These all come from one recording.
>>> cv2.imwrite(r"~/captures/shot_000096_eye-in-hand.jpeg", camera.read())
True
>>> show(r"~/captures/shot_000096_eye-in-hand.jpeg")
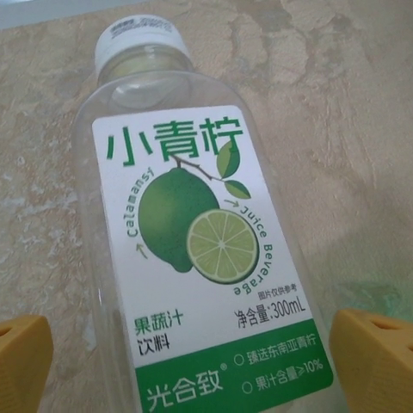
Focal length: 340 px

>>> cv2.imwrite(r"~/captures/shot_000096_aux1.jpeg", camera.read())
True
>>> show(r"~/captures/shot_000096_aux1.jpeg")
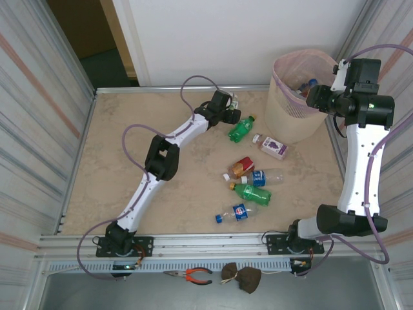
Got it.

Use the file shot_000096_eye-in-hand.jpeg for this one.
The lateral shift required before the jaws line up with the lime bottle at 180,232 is 0.2 centimetres left.
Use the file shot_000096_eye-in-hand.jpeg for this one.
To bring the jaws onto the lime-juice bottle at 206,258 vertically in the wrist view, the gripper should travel 1.5 centimetres up.
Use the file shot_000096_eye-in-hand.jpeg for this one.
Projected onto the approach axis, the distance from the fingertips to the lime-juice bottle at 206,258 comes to 1.1 centimetres.
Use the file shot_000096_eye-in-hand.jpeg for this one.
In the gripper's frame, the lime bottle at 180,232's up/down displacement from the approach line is 2.1 centimetres up.
